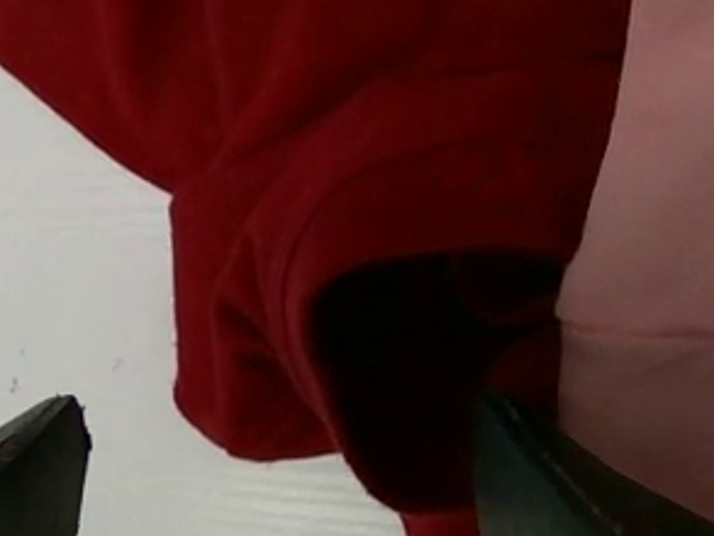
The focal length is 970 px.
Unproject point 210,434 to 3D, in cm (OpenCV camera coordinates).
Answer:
(-3.1, 3.5, 20.0)

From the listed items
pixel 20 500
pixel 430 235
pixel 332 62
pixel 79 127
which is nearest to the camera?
pixel 20 500

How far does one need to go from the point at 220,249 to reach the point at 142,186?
0.084 m

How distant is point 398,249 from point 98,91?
5.64 inches

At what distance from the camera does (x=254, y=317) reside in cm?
17.7

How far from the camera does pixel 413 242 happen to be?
0.145m

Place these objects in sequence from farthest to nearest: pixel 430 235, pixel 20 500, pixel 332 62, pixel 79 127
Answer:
pixel 79 127, pixel 332 62, pixel 430 235, pixel 20 500

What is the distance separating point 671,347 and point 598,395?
0.045ft

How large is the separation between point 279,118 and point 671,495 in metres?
0.096

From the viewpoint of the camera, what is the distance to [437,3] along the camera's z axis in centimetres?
16.6

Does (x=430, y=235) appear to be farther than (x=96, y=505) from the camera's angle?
No

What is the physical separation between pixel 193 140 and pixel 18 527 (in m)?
0.143

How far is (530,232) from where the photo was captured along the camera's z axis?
14.5cm

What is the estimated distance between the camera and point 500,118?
15.2 cm

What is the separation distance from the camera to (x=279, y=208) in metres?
0.166

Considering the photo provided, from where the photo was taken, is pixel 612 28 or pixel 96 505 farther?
pixel 96 505

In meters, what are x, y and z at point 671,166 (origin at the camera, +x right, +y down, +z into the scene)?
(0.042, -0.014, 0.131)

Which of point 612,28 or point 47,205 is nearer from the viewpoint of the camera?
point 612,28

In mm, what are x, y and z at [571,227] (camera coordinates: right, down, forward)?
(32, -6, 145)

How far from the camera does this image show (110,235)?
0.273 m

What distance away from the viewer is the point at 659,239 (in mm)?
133

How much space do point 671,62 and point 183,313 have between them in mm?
112

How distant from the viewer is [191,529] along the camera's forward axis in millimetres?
280
